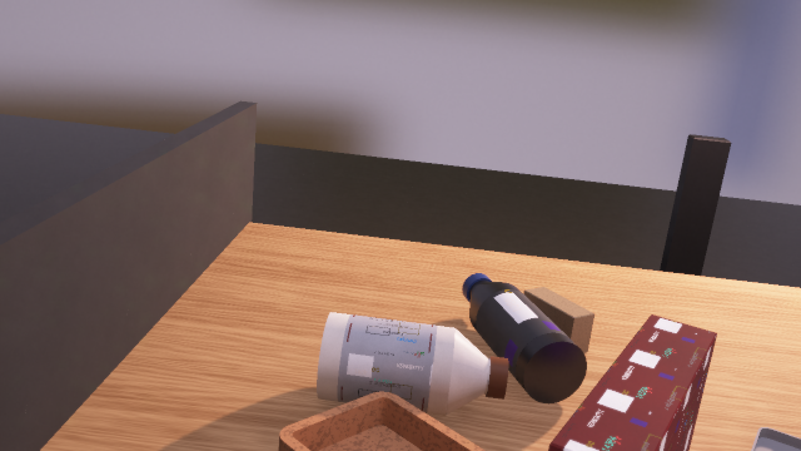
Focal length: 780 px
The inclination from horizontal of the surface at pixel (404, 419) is 89 deg.
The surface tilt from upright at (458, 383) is 9 deg.
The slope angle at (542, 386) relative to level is 90 deg.
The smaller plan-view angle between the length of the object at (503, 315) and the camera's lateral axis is 74 deg.
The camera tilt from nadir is 73 deg.
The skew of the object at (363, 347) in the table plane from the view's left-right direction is 5 deg.
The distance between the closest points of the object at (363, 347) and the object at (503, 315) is 1.7 cm.
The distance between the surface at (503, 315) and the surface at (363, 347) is 15.1 cm.
